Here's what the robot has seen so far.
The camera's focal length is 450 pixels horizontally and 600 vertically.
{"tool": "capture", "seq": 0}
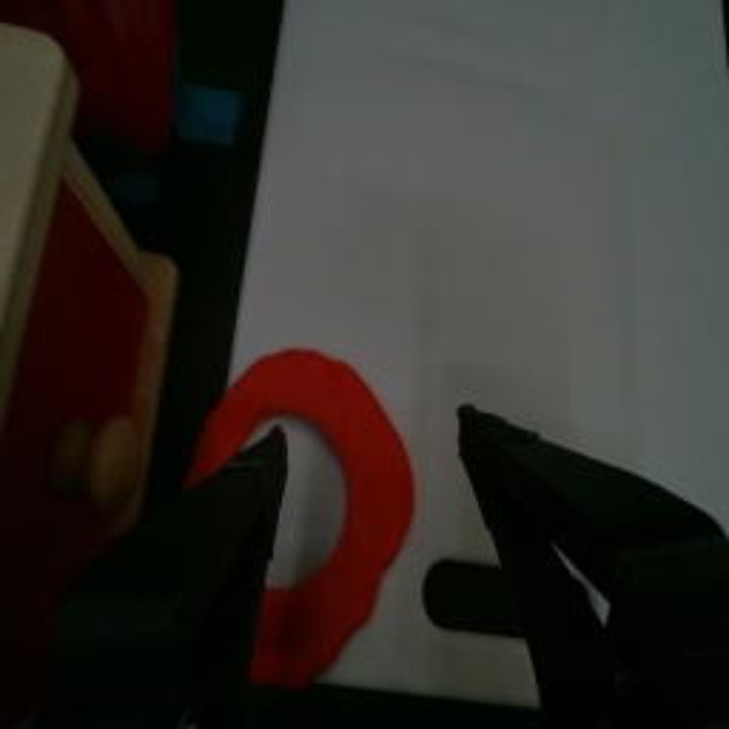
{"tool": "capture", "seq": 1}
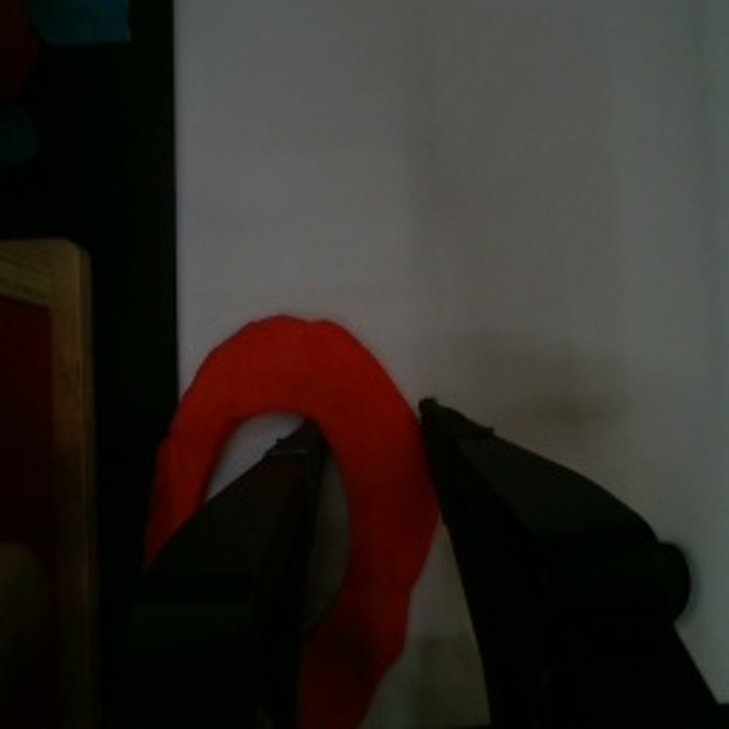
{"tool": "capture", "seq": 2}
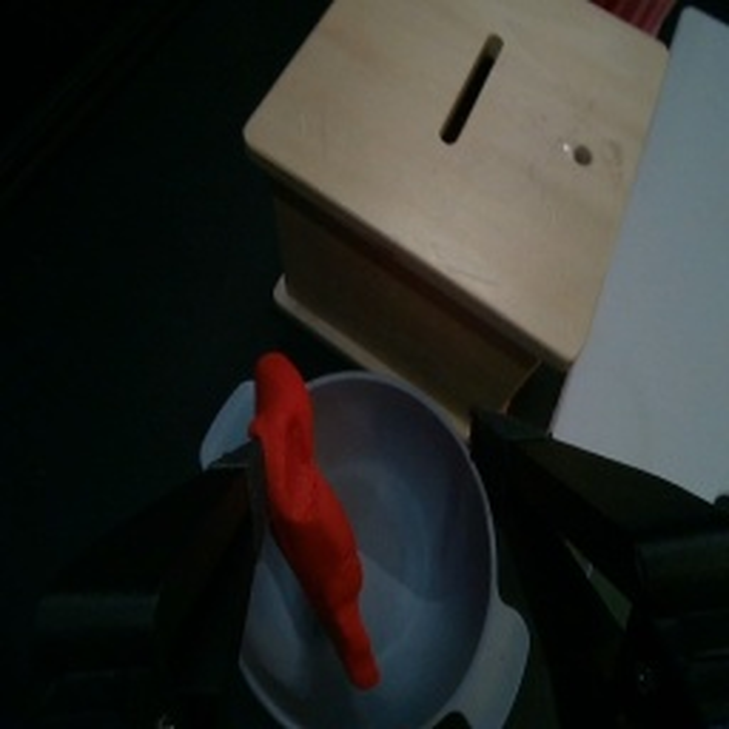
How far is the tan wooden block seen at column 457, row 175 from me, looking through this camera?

About 7.1 inches.

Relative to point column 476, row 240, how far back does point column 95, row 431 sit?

About 3.7 inches.

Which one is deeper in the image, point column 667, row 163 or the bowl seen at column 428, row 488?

Point column 667, row 163.

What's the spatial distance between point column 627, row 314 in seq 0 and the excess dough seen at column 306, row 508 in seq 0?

About 7.6 inches.

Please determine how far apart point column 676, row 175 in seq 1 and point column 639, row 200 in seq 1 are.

About 0.6 inches.

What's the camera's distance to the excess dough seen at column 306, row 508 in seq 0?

About 8.2 inches.

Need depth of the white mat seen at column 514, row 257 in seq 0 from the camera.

About 9.6 inches.

